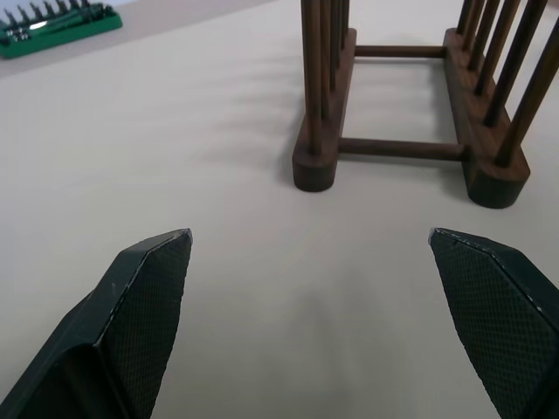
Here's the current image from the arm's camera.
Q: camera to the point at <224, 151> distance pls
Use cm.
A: 21.3 cm, roughly.
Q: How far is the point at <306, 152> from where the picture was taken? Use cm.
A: It's roughly 18.4 cm from the lens.
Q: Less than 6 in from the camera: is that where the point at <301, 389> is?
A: Yes
